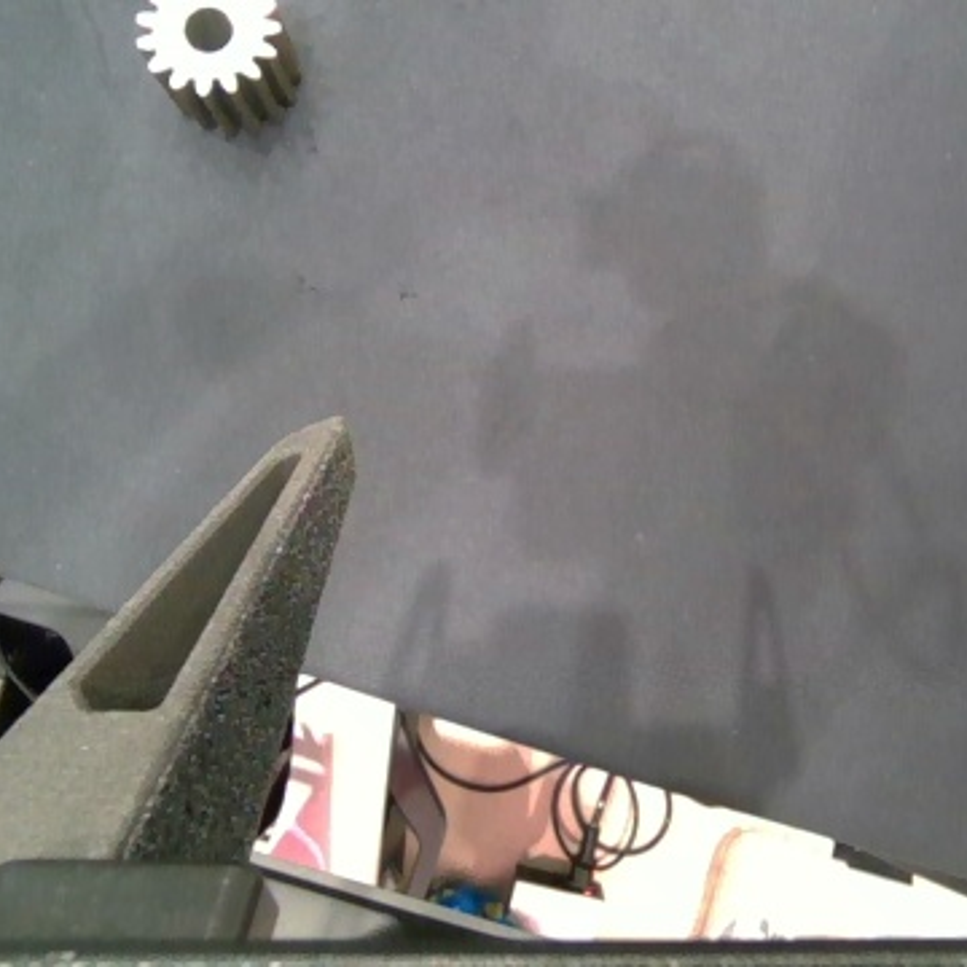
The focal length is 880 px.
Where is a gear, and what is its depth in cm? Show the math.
Position in the image: (218, 44)
Opposite edges: (149, 68), (299, 68)
Span in the image = 299 - 149 = 150 px
Physical span ≈ 4.3 cm
Distance from the camera = focal length * physical span / span in the image = 880 * 4.3 / 150 = 25.2 cm
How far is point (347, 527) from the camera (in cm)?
27.3
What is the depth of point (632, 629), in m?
0.276
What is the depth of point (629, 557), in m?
0.278
